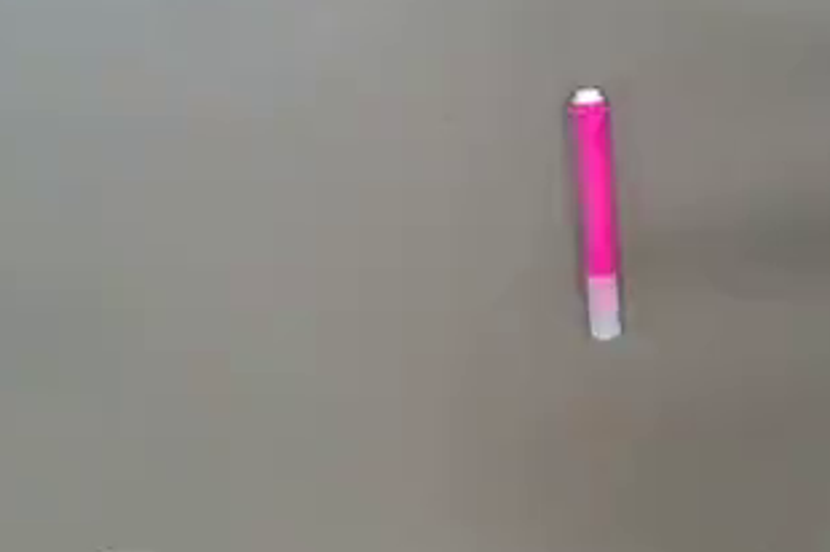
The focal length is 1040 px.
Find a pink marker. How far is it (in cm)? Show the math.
Location: (593, 143)
Opposite edges: (588, 89), (608, 337)
Span in pixels = √((608 - 588)² + (337 - 89)²) = 249 px
Actual span ≈ 13.3 cm
Depth = focal length · actual span / span in pixels = 1040 · 13.3 / 249 = 55.6 cm
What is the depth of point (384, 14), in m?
0.530
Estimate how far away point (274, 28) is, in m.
0.532
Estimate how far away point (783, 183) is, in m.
0.547
